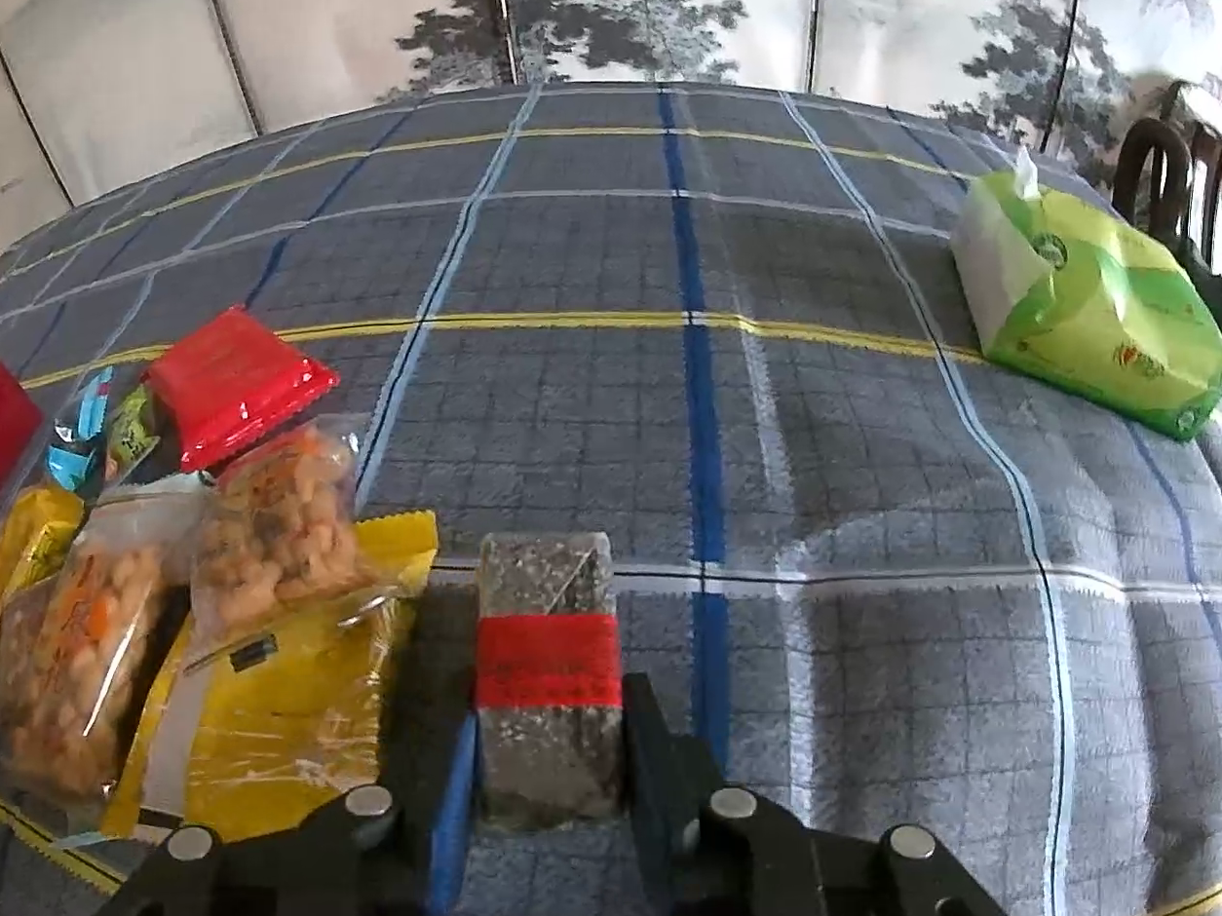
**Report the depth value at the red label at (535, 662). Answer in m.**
0.108 metres

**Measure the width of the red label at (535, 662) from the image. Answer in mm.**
17 millimetres

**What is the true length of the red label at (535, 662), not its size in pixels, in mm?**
26 millimetres

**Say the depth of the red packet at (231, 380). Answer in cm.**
19.5 centimetres

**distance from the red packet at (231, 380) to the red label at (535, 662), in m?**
0.164 metres

